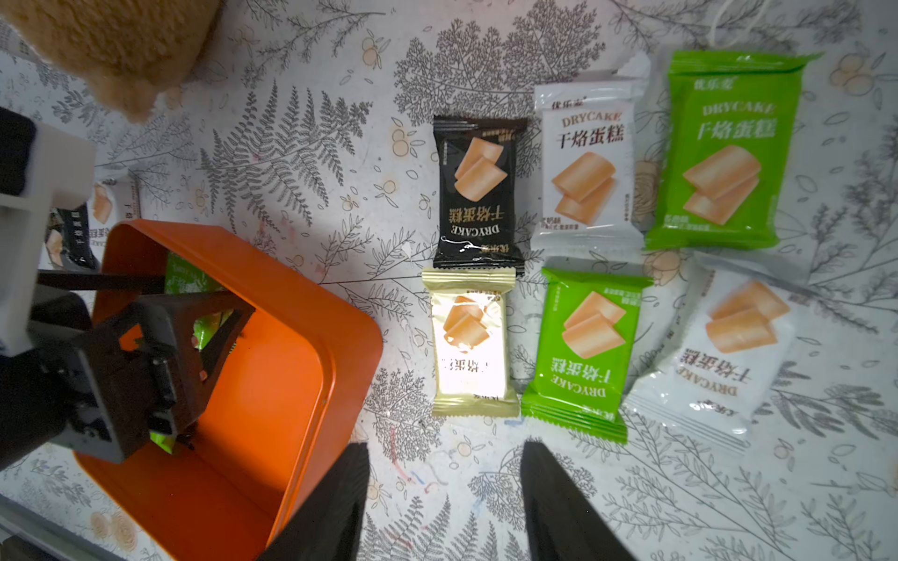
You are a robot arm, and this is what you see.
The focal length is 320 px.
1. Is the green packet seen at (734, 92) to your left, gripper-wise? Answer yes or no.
no
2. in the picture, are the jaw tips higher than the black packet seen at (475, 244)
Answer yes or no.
no
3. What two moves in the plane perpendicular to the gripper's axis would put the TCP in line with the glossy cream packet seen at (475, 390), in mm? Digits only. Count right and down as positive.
17, 49
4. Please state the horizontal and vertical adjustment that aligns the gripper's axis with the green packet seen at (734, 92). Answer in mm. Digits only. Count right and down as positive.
127, -95
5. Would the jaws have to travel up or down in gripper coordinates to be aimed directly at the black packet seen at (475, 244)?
up
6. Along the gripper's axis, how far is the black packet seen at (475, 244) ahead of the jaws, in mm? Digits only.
105
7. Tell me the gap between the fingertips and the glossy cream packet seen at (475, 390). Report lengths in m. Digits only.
0.092
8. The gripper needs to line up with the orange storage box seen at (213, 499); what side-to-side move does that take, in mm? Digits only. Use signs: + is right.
-185
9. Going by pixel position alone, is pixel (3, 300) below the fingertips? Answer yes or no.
no
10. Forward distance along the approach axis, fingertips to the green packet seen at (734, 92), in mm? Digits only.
97
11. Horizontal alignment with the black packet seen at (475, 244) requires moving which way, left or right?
right
